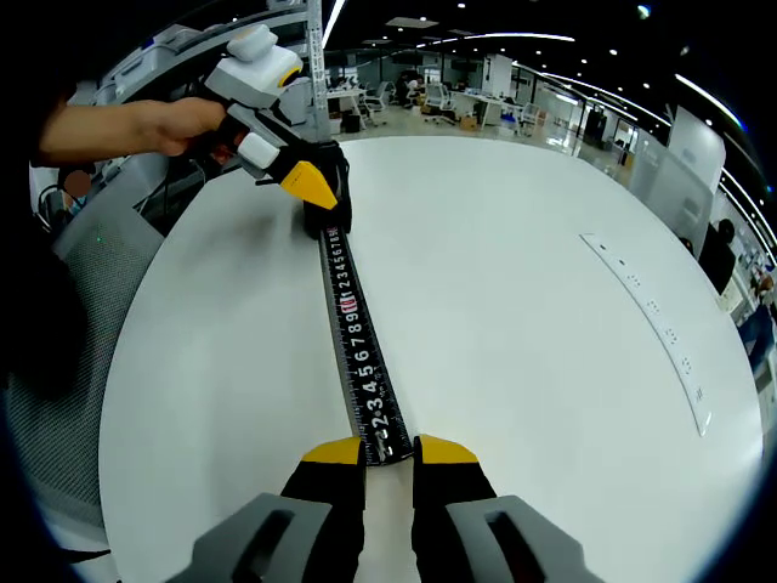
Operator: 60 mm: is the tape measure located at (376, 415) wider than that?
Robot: No
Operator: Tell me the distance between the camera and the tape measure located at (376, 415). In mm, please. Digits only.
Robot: 114
